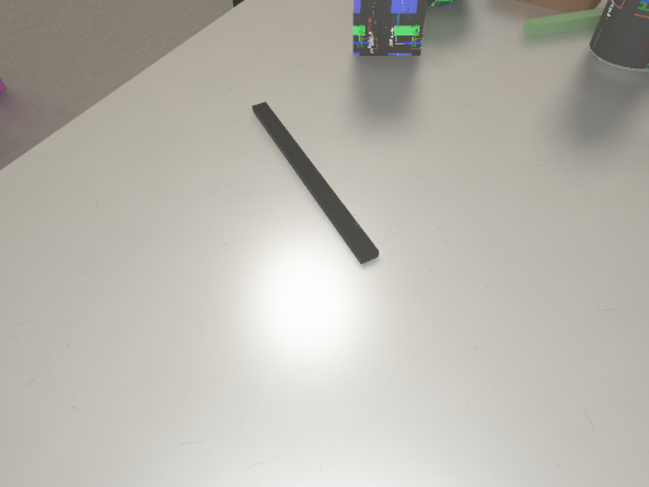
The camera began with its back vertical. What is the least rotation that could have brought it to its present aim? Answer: 50°
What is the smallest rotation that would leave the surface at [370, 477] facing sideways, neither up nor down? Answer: 90°
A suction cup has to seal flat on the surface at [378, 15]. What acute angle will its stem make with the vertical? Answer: 90°
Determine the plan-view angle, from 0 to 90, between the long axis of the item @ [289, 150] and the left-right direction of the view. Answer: 63°
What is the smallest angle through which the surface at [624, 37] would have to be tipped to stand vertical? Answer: 0°
